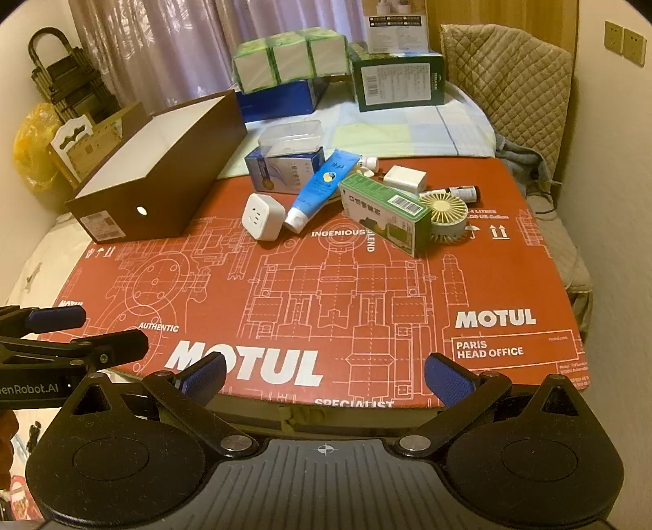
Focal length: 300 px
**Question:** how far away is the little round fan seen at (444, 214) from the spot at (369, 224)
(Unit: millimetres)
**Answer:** About 95 mm apart.

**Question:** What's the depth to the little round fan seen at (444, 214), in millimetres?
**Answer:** It's roughly 335 mm from the lens.

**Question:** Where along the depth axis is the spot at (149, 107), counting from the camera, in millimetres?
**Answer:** Depth: 1579 mm.

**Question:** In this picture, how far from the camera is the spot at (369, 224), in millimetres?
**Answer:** It's about 377 mm away.

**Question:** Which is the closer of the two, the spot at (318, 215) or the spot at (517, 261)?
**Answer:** The spot at (517, 261) sits closer.

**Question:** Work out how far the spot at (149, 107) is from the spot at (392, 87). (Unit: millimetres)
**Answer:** About 1838 mm.

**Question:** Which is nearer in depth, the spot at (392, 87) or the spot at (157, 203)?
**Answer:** The spot at (157, 203) is nearer the lens.

